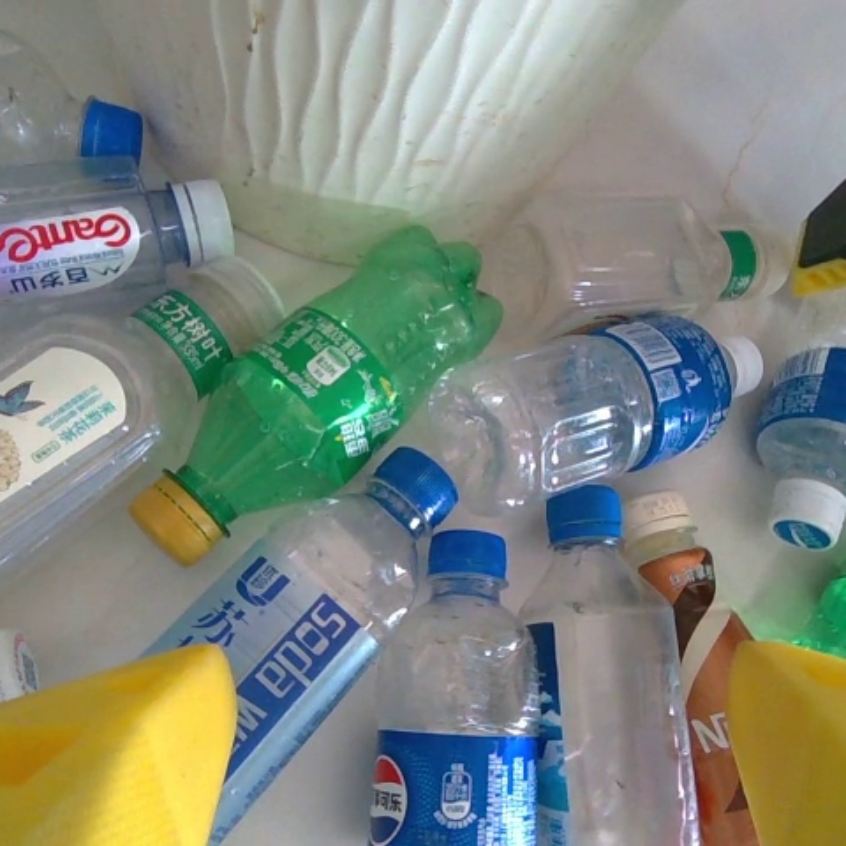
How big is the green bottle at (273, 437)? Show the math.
Real span ≈ 15.9 cm
Endpoints: (162, 546), (470, 246)
Span in the image = √((470 - 162)² + (546 - 246)²) = 430 px
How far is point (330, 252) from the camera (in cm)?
30.7
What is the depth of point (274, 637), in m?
0.208
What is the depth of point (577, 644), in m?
0.241
